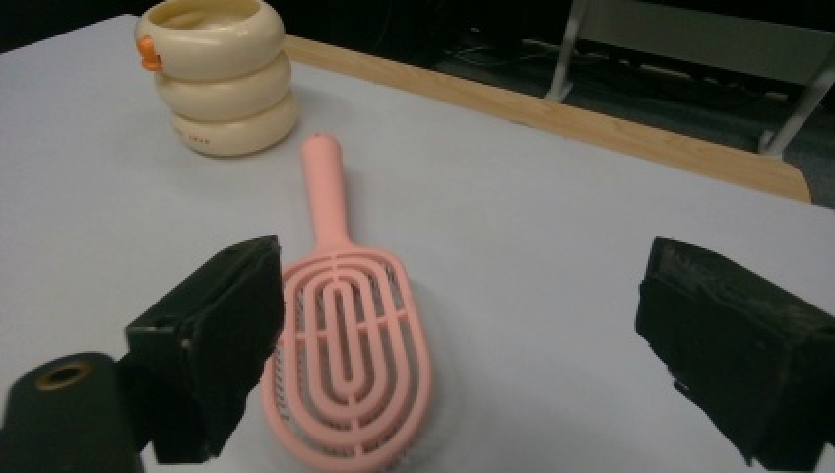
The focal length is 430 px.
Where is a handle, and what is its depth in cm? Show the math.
Position in the image: (320, 148)
Opposite edges: (309, 194), (344, 190)
Size in pixels = √((344 - 309)² + (194 - 190)²) = 35 px
Real size ≈ 2.3 cm
Distance from the camera = focal length · real size / size in pixels = 430 · 2.3 / 35 = 28.3 cm
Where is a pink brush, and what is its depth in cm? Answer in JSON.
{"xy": [345, 387], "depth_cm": 18.3}
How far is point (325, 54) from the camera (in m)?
0.542
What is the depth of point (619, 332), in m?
0.240
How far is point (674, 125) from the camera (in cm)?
158.8
